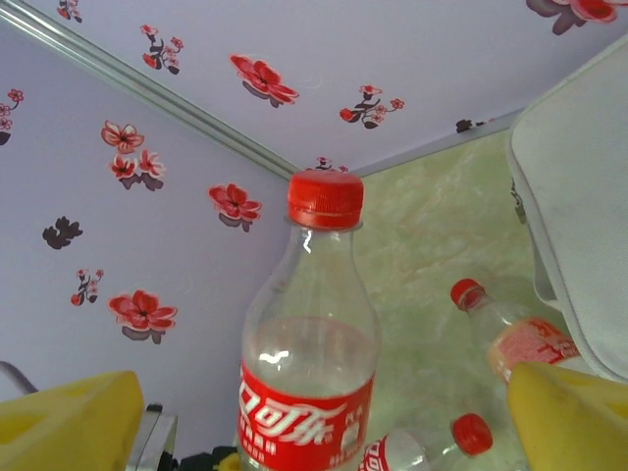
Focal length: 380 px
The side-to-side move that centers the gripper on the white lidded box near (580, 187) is 0.186 meters right.
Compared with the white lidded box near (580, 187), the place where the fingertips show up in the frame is lower.
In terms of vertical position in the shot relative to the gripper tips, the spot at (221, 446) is further down.
